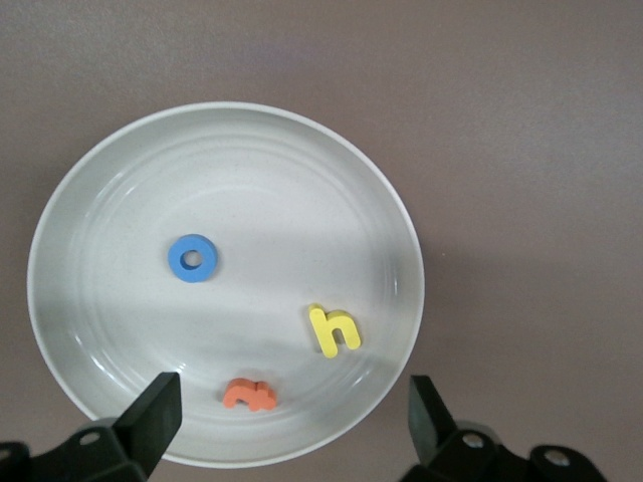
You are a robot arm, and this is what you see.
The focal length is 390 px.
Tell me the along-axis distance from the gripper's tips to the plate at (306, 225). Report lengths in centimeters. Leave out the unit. 5.8
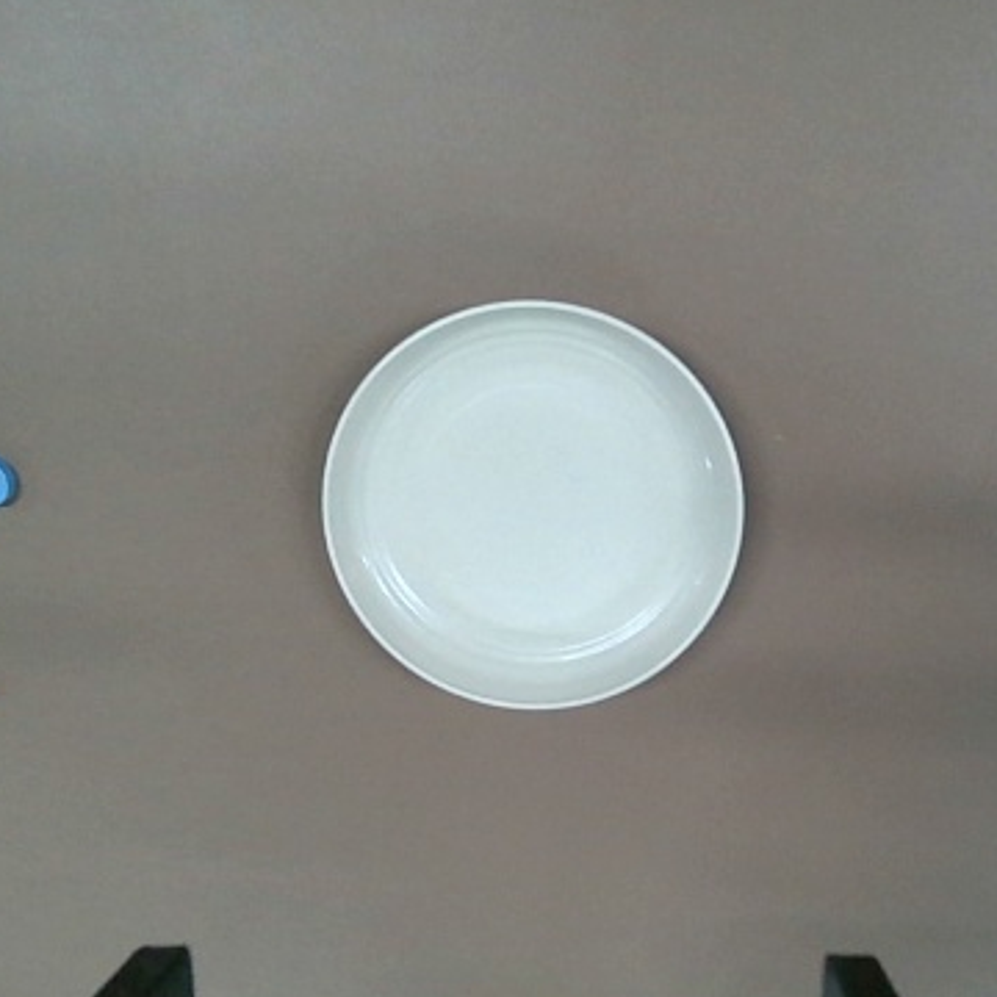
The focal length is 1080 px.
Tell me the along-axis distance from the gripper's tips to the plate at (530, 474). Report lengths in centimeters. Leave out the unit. 36.9
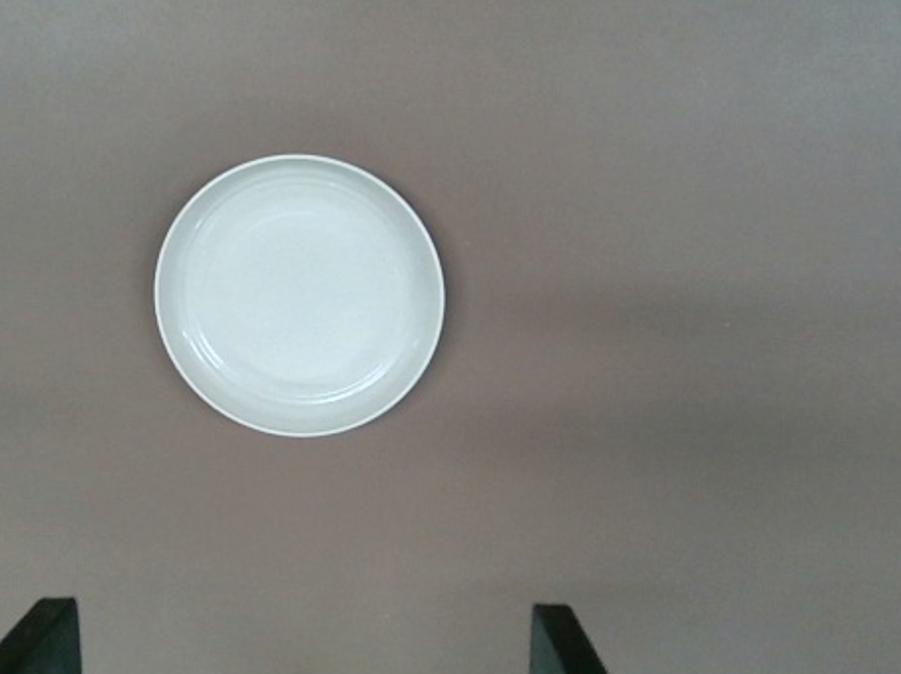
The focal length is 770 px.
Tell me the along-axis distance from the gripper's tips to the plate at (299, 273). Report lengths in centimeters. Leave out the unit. 39.0
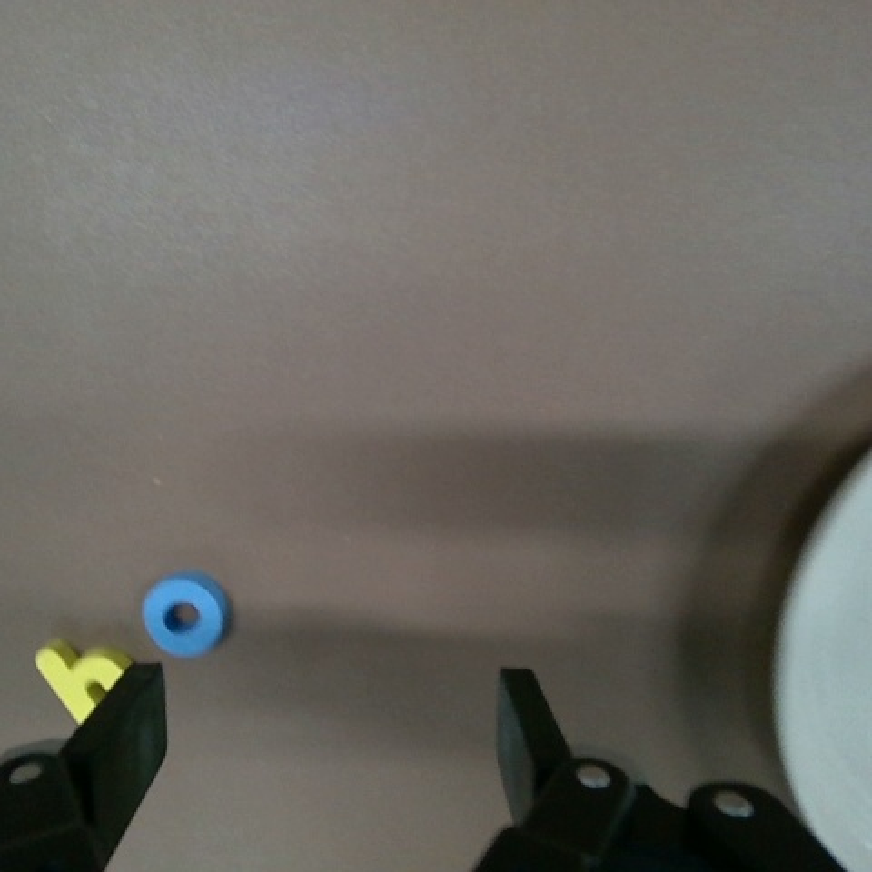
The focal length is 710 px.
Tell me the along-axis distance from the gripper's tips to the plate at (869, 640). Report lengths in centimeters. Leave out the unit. 4.7
